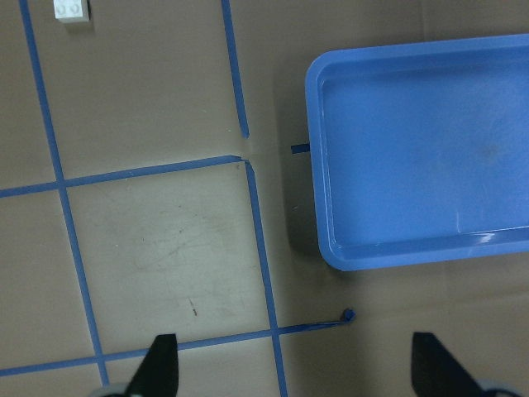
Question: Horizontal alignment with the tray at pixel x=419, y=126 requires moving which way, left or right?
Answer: Going by the photo, right.

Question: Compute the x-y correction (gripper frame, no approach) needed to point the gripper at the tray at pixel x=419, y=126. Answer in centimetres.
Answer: The gripper should go 18.2 centimetres right and 11.6 centimetres up.

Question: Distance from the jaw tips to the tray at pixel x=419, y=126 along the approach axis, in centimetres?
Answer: The tray at pixel x=419, y=126: 34.1 centimetres.

